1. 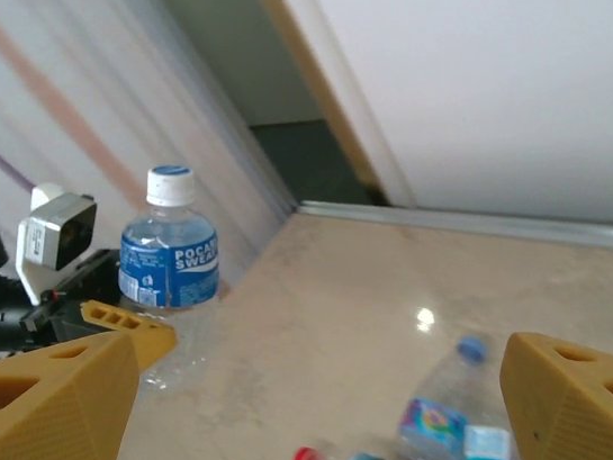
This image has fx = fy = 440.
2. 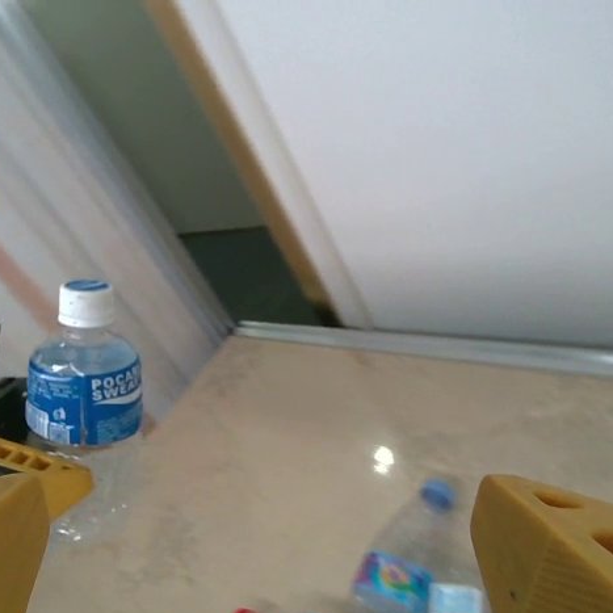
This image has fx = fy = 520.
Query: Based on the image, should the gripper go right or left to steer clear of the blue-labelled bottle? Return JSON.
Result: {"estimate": "right"}
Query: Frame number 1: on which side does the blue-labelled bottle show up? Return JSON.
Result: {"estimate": "left"}
